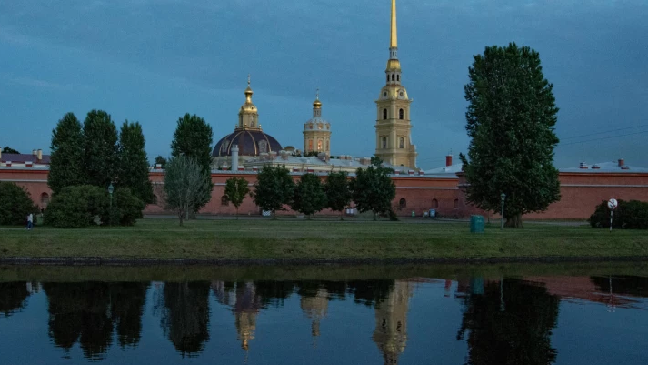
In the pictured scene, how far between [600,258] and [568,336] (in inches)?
734

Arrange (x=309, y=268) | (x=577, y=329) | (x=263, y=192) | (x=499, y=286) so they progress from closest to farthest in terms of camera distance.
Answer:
1. (x=577, y=329)
2. (x=499, y=286)
3. (x=309, y=268)
4. (x=263, y=192)

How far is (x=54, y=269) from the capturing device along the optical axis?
25.8 m

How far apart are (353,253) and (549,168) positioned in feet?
47.1

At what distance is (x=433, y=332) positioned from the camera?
1608cm

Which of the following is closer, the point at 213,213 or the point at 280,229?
the point at 280,229

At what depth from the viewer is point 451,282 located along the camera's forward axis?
2463cm

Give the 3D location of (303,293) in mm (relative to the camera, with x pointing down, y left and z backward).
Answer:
(3048, 584, -21476)

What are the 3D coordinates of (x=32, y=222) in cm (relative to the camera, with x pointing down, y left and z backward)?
(185, 1346, -3536)

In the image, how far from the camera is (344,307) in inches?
755

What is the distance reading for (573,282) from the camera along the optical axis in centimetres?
2527

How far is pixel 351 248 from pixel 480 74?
1492cm

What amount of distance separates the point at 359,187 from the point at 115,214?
67.2ft

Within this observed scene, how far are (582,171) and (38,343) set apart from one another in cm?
4627

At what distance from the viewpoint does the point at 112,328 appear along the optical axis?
51.5ft

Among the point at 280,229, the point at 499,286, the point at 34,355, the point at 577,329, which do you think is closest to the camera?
the point at 34,355

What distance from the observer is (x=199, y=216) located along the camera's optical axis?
5514 cm

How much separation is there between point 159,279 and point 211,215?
33190 mm

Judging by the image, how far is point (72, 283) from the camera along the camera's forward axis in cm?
2231

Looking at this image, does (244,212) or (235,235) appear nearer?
(235,235)

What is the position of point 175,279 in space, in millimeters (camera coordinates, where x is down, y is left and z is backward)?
(2999, 4569, -23866)

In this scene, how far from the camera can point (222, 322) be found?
16621 millimetres

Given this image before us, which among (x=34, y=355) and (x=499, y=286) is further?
(x=499, y=286)
